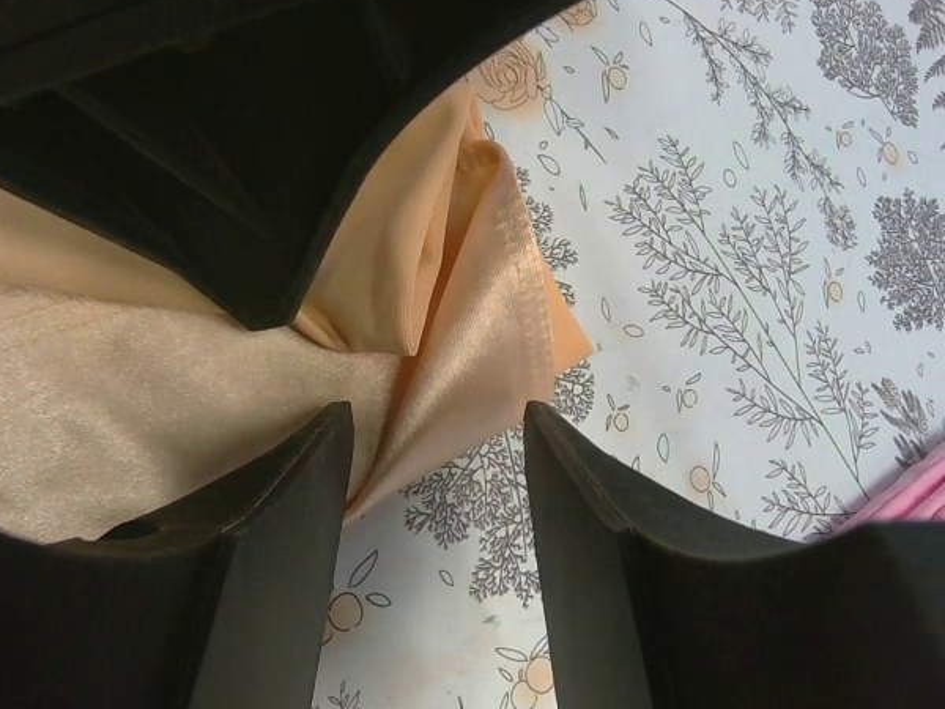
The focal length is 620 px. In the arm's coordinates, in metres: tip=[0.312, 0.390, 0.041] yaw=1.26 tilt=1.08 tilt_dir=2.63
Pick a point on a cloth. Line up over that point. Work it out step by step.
Cloth: pixel (88, 410)
Where the gripper would land: (435, 417)
Offset right in the image ≈ -0.077 m
Offset up in the image ≈ 0.001 m
Image right, in the arm's axes = (cos(yaw), sin(yaw)) = (cos(1.26), sin(1.26)) = (0.306, 0.952)
Image up, in the arm's axes = (-sin(yaw), cos(yaw)) = (-0.952, 0.306)
Move = offset right × image right + offset up × image up = -0.077 × (0.306, 0.952) + 0.001 × (-0.952, 0.306) = (-0.025, -0.073) m
Goal = tip + move = (0.312, 0.390) + (-0.025, -0.073) = (0.287, 0.317) m
Length of the move = √((-0.025)² + (-0.073)²) = 0.077 m
Lined up before moving (within 0.02 m)? 0.077 ≥ 0.02, so no
